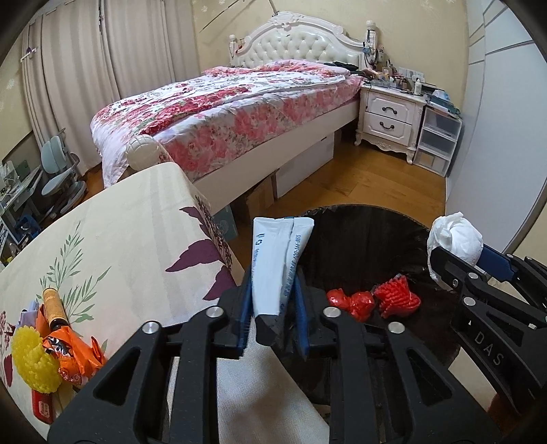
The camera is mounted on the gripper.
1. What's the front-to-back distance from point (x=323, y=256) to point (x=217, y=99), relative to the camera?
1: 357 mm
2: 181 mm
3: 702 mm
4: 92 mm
1
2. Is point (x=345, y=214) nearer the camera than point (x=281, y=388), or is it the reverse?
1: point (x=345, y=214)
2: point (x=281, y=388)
2
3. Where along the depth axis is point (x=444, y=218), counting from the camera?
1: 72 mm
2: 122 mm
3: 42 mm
2
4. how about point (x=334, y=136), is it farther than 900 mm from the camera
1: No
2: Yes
2
